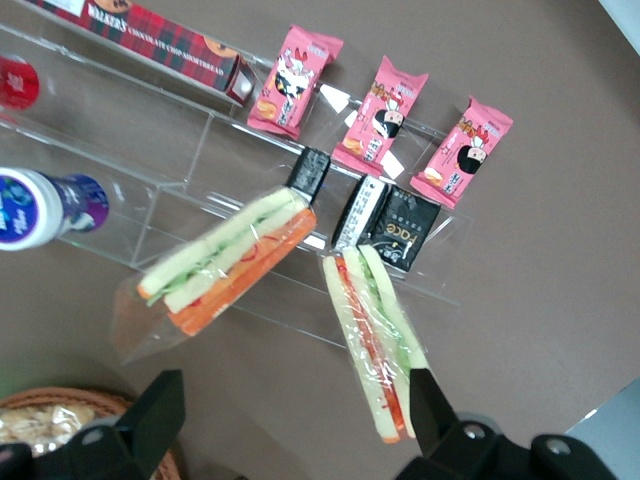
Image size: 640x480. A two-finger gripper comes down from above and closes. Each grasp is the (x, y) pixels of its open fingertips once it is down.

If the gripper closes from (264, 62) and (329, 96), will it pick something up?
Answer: Yes

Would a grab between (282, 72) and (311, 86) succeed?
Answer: No

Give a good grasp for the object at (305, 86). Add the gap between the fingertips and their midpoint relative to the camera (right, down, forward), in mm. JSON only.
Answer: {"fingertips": [[266, 70], [321, 100]], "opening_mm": 69, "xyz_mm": [-34, -174, 432]}

